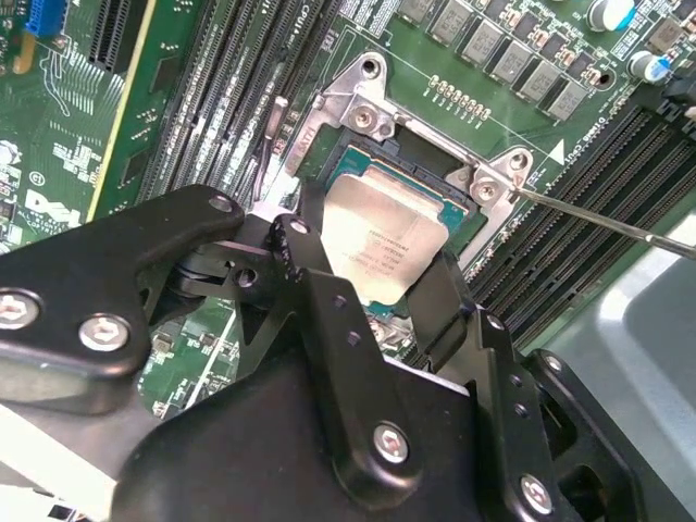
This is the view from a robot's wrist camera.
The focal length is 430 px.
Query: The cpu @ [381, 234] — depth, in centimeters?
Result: 14
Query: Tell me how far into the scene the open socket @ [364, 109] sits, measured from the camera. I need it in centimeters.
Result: 13
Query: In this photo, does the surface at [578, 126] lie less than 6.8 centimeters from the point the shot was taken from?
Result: No.
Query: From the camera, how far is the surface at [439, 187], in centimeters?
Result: 14
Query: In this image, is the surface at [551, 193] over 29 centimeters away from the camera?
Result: No.
